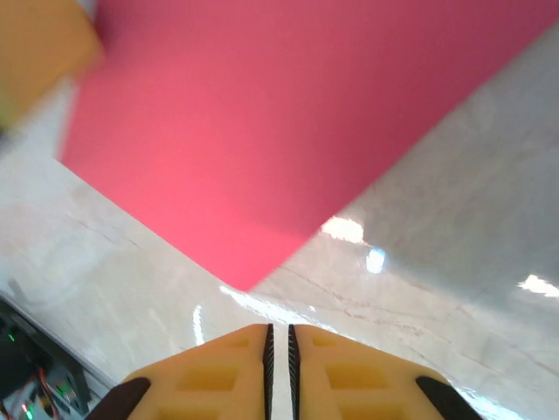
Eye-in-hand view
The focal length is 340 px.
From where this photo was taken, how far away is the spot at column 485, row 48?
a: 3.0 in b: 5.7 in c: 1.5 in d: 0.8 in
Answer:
a
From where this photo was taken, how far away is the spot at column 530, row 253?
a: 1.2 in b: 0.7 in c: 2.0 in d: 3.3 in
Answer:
d
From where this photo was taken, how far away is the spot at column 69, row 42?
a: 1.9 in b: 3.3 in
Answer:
b
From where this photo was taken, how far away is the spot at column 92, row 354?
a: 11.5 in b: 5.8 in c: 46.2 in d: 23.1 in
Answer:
a
